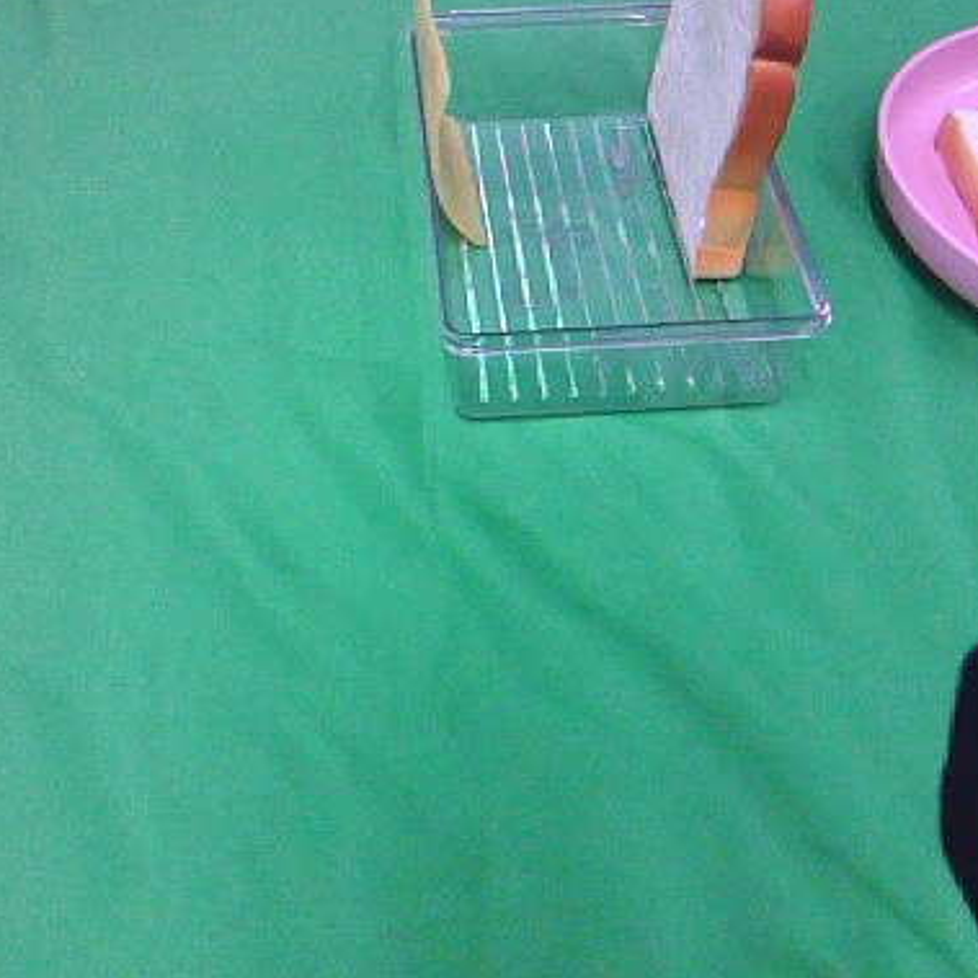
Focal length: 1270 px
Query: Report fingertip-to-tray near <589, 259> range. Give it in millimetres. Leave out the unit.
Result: 408
